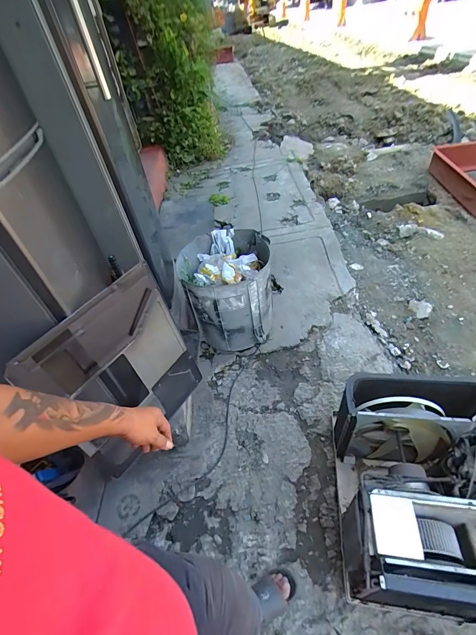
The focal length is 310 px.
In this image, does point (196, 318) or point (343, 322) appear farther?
point (343, 322)

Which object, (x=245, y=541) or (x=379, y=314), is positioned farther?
(x=379, y=314)

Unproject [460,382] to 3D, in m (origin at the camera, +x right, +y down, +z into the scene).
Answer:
(0.792, 0.231, 1.115)

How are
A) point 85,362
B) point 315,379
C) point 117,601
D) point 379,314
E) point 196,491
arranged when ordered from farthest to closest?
point 379,314, point 315,379, point 196,491, point 85,362, point 117,601

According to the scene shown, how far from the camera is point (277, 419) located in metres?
1.472

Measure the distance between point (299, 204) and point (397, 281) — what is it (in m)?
0.971

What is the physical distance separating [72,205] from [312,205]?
5.901ft

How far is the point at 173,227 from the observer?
2726 mm

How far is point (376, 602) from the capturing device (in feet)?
3.186

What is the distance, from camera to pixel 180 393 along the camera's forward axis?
1.358 metres

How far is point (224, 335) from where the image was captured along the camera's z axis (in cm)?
163.6

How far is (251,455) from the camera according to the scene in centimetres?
137.0

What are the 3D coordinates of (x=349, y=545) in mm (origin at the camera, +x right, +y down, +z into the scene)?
(359, 733, 1007)

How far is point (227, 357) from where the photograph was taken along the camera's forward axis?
5.744 feet

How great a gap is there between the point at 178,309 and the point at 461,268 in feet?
6.776

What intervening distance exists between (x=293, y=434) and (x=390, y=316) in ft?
3.714

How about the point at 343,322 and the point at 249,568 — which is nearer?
the point at 249,568

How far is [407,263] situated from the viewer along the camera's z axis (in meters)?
2.395

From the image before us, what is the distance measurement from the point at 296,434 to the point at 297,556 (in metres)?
0.445

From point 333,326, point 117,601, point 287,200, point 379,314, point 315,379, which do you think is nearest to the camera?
point 117,601

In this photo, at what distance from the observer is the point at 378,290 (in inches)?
87.16

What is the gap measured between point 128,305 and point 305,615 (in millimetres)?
1158

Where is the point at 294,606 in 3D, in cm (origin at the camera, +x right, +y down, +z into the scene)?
(18.5, 94.3, 102.3)
